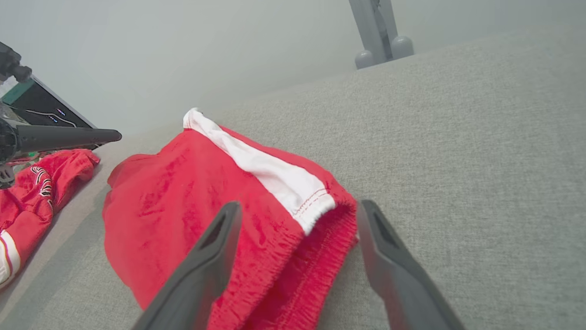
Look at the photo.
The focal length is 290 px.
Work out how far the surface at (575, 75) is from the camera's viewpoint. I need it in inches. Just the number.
7
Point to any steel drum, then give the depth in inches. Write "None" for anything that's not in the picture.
None
